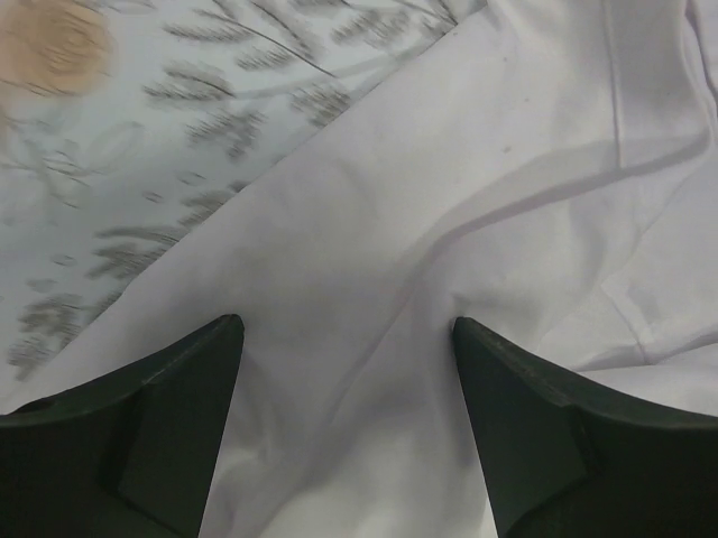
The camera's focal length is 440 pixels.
The distance between the lens and the white fabric near <519, 185> is 157 millimetres.
Relative to the gripper, the white fabric near <519, 185> is on the right.
